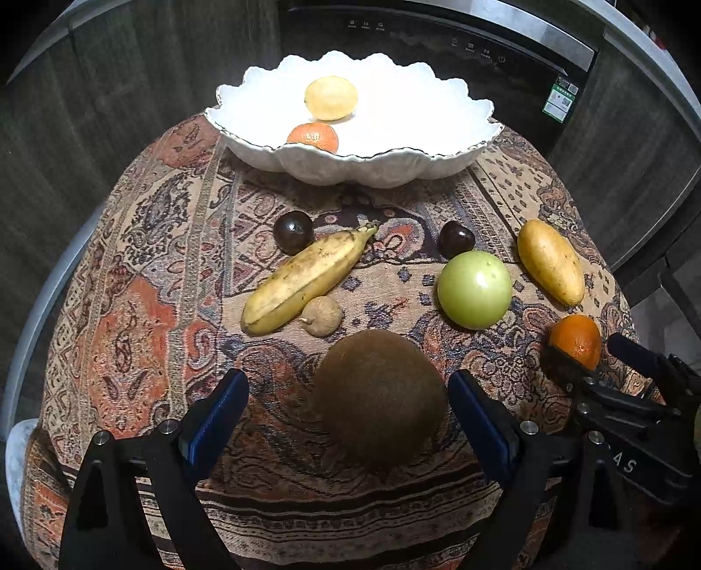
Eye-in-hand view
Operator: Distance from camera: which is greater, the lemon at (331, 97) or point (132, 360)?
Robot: The lemon at (331, 97).
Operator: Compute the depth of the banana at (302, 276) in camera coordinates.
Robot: Roughly 15.0cm.
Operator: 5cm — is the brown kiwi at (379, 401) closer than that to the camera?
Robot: No.
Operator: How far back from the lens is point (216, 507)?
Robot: Roughly 10.5cm.
